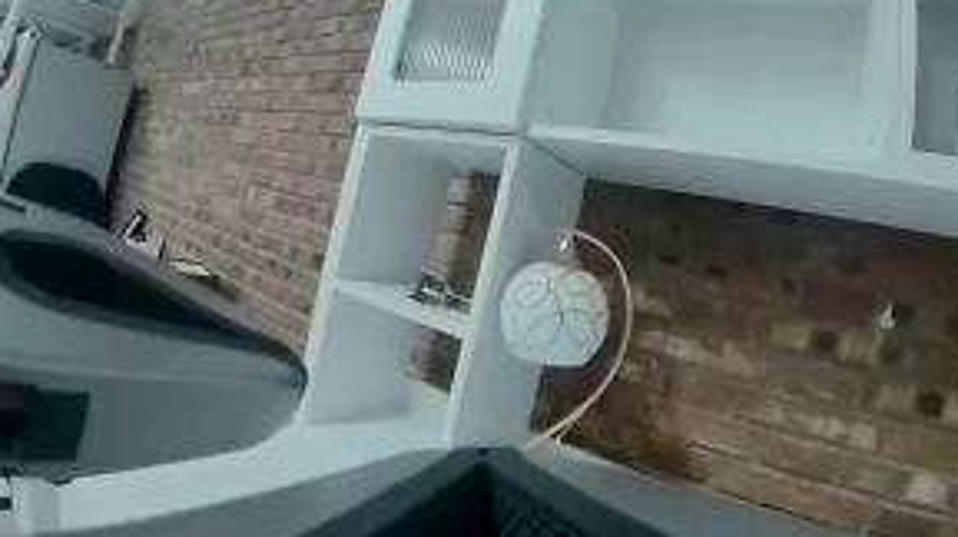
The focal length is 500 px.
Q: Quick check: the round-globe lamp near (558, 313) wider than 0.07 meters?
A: yes
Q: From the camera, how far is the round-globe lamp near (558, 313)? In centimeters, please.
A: 54.0
